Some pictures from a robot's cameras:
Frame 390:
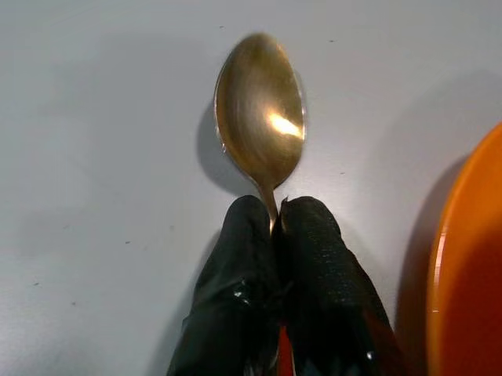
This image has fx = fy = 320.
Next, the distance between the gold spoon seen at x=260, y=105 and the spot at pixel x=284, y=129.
Approximately 1.1 cm.
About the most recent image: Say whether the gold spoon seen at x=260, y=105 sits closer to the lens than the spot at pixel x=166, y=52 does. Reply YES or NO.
YES.
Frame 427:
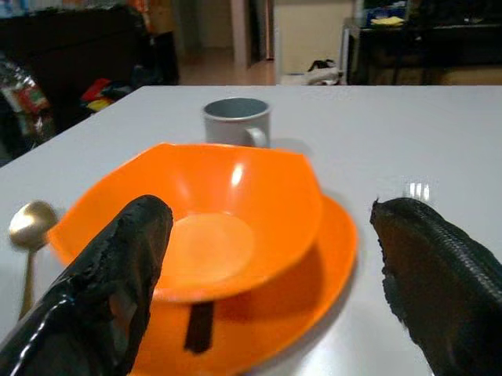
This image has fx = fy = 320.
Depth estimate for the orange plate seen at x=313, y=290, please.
Approximately 22.1 cm.
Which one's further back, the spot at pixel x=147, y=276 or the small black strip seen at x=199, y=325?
The small black strip seen at x=199, y=325.
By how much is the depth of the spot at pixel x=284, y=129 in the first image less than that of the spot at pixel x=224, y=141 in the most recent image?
23.9 cm.
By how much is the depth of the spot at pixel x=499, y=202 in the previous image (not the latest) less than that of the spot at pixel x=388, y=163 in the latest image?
30.1 cm.
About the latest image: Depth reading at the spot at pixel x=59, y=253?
Approximately 19.5 cm.
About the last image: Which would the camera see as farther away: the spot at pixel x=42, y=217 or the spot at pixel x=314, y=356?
The spot at pixel x=42, y=217.
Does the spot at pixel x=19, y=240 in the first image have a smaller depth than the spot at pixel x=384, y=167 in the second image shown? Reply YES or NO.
YES.
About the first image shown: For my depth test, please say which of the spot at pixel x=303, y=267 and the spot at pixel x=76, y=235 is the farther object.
The spot at pixel x=76, y=235.
